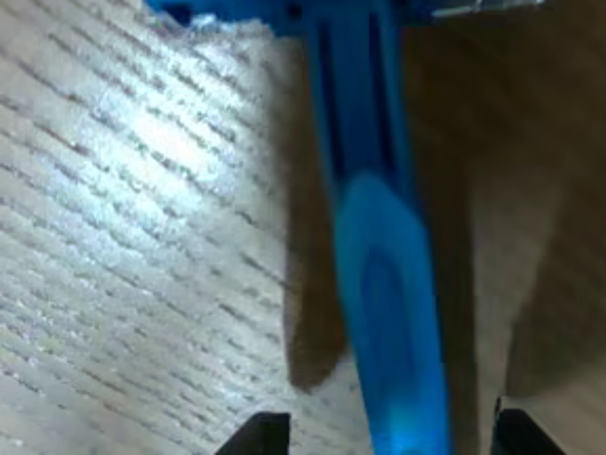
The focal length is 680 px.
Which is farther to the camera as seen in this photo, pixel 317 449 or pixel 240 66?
pixel 317 449

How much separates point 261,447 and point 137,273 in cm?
3.0

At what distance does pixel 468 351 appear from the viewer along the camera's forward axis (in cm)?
9.9

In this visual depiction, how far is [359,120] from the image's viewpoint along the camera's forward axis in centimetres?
7.3

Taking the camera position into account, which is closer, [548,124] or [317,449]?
[548,124]

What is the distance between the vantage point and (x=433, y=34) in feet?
0.257

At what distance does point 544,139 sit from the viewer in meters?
0.083

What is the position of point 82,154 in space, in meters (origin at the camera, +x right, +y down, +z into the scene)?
(-0.028, -0.010, 0.091)

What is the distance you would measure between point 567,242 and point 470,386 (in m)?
0.028

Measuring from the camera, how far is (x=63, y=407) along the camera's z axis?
0.372 ft

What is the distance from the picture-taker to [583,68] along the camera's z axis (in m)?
0.078

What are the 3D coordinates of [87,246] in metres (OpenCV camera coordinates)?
(-0.030, 0.002, 0.098)

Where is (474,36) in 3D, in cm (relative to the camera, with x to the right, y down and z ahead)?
(2.0, -2.2, 7.8)

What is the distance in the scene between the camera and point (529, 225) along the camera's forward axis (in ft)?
0.291

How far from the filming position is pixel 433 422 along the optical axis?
0.280 ft

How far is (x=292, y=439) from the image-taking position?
0.112 metres

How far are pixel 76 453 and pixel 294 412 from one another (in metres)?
0.038

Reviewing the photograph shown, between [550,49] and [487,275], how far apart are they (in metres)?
0.032

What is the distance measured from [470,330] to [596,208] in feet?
0.083

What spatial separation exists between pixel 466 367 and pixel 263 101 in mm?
50
